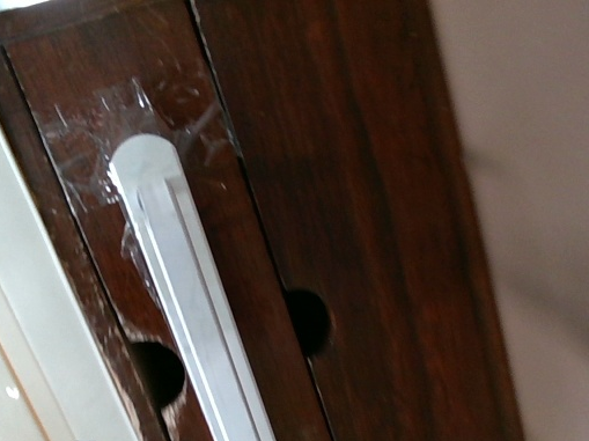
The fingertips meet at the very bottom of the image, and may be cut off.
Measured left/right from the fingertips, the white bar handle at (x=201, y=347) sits 0.6 inches to the left.
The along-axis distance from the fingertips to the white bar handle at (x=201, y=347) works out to 2.3 inches.
